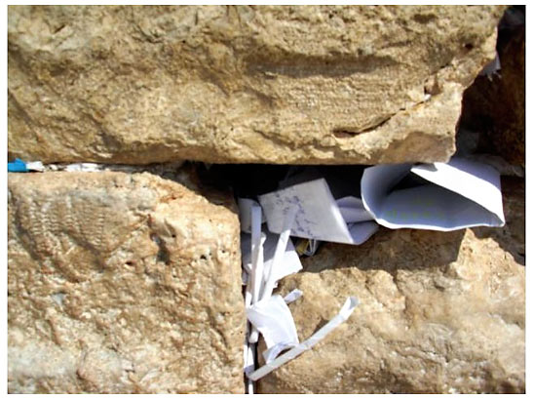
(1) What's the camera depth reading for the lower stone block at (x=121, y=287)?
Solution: Around 0.459 metres.
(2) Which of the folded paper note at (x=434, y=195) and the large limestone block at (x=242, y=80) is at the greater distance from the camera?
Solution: The folded paper note is more distant.
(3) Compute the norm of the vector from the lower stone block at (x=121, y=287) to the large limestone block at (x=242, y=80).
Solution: About 0.128 metres apart.
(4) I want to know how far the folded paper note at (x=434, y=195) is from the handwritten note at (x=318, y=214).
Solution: 0.073 metres
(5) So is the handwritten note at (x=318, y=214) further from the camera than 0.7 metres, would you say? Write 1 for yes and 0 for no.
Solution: 0
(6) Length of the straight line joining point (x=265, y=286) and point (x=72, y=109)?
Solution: 0.151 metres or so.
